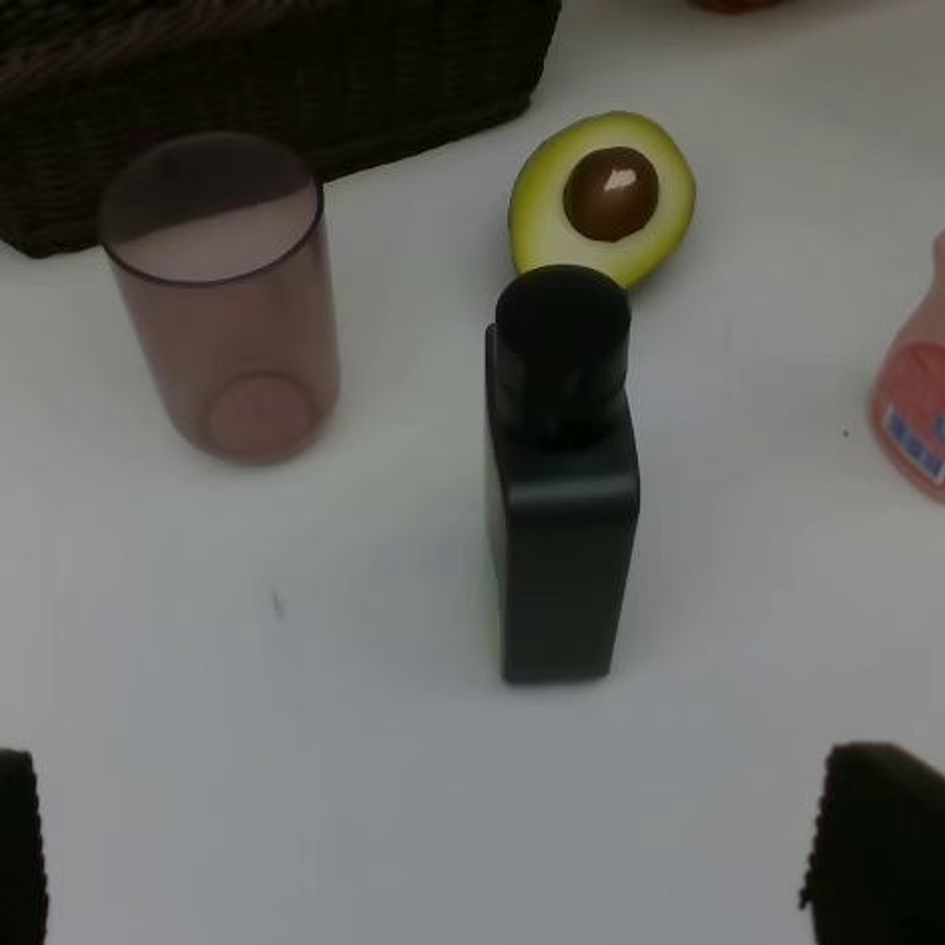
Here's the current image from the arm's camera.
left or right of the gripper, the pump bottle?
right
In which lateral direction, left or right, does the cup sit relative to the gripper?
left
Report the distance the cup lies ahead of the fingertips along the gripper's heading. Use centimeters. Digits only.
23.9
